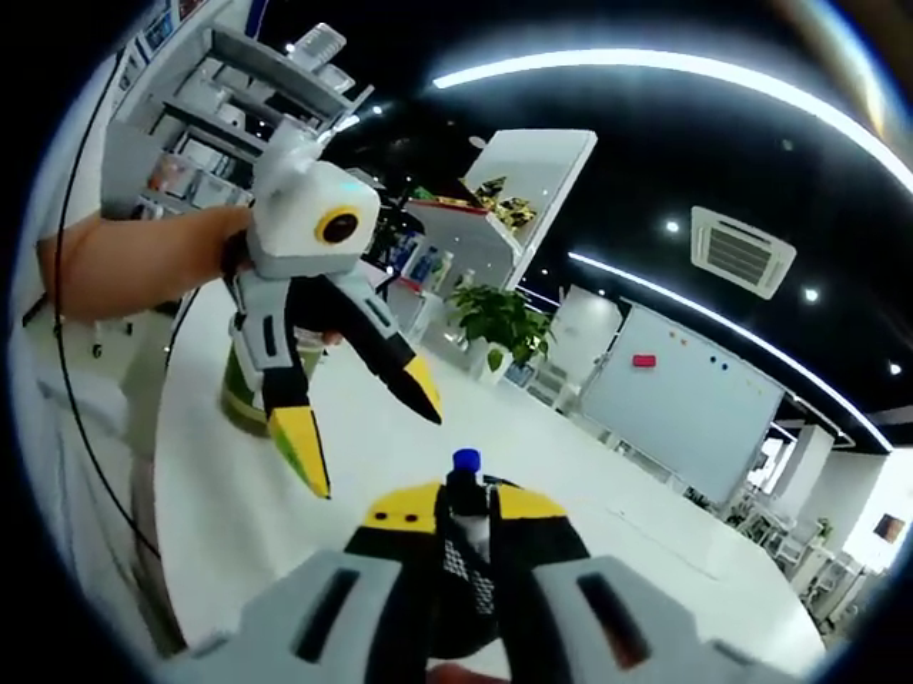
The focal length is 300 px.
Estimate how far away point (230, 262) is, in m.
0.168
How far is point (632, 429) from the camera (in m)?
1.171
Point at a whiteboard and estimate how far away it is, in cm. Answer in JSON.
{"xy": [699, 412], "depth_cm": 100.3}
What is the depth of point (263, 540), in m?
0.118
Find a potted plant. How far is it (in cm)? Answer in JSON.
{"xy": [505, 334], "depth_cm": 92.1}
